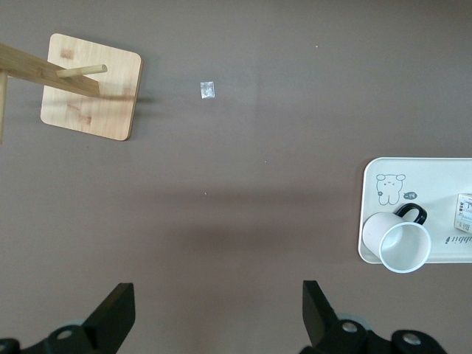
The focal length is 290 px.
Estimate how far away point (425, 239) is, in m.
0.508
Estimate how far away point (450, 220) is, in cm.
58.7
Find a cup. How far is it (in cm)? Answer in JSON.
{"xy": [400, 241], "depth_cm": 57.1}
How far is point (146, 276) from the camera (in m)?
0.584
